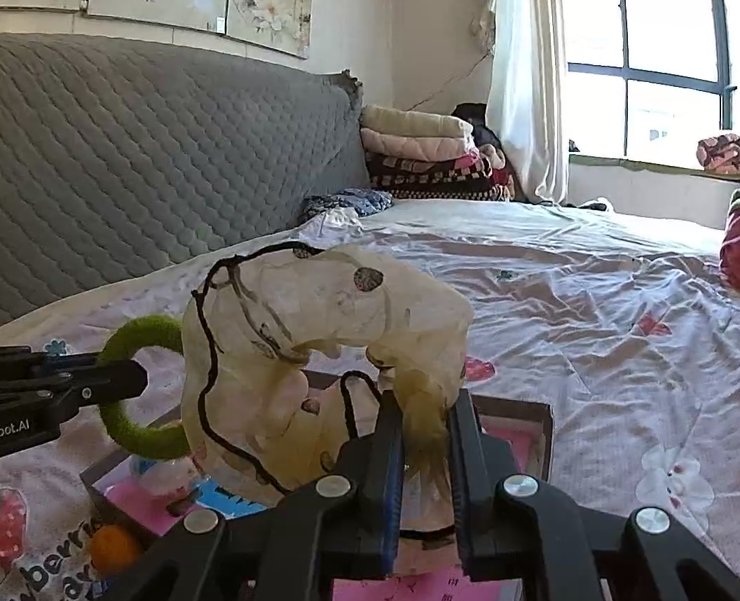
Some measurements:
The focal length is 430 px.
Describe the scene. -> A gripper holds a sheer, cream-coloured scrunchie-like item with dark trim and spots above an open box on a bed with a patterned sheet. Another gripper on the left holds a fuzzy green ring. Behind them are a quilted grey headboard, a stack of folded bedding, and a window with a white curtain.
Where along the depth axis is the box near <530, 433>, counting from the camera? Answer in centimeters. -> 32.1cm
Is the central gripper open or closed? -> Its jaws are nearly closed, pinching the sheer fabric between them.
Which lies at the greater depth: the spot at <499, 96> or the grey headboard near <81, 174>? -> the spot at <499, 96>
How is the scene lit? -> Bright daylight comes in through the window at the upper right, which looks overexposed.
